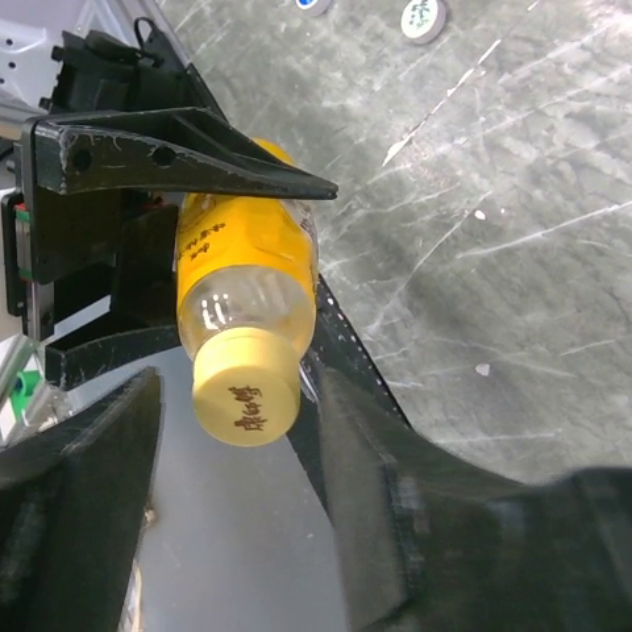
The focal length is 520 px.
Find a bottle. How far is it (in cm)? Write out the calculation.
Pixel: (246, 253)
Edge pixels: (178, 319), (315, 319)
Apparent span = 315 - 178 = 137 px
Real span ≈ 4.8 cm
Distance from the camera = focal length · real span / apparent span = 520 · 4.8 / 137 = 18.2 cm
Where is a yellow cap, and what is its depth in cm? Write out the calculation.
Pixel: (246, 391)
Edge pixels: (246, 328), (246, 445)
Apparent span = 445 - 328 = 117 px
Real span ≈ 3.2 cm
Distance from the camera = focal length · real span / apparent span = 520 · 3.2 / 117 = 14.2 cm
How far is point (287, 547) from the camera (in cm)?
48.6
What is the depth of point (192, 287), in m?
0.18
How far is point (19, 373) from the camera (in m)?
0.94
